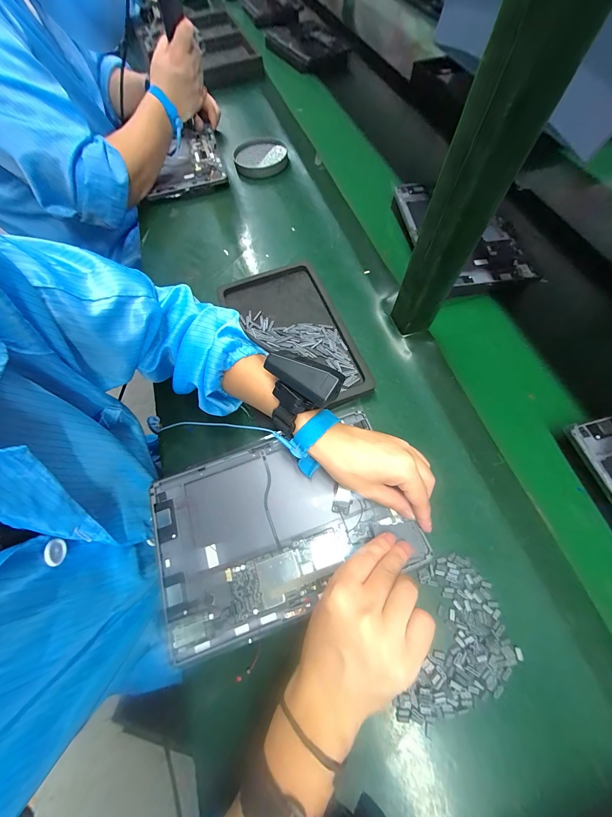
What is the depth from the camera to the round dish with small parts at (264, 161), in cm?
59.3
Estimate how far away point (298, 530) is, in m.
0.284
